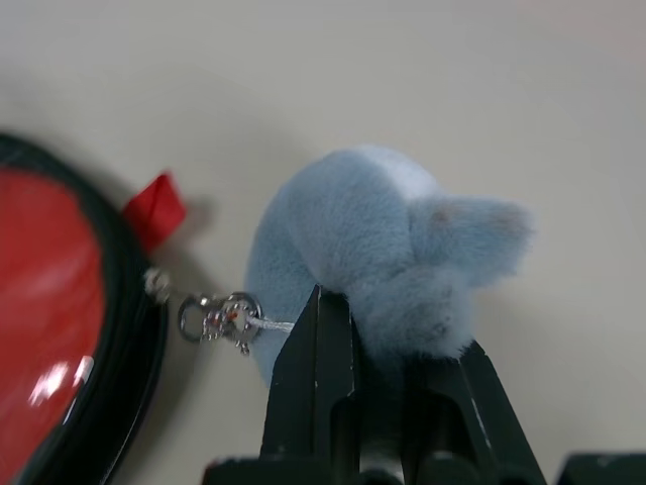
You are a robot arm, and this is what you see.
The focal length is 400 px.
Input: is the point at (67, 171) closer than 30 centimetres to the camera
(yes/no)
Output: Yes
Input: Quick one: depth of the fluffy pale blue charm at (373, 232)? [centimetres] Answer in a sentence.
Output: Seen from the camera, the fluffy pale blue charm at (373, 232) lies at a depth of 7.3 centimetres.
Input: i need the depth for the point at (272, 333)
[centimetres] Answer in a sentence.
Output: Measured from the camera, the point at (272, 333) is 10.6 centimetres away.
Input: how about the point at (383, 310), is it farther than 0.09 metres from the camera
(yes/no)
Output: No
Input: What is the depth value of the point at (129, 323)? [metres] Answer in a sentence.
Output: The distance from the camera to the point at (129, 323) is 0.139 metres.
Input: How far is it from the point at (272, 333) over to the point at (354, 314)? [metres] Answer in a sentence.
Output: The estimated distance from the point at (354, 314) to the point at (272, 333) is 0.042 metres.
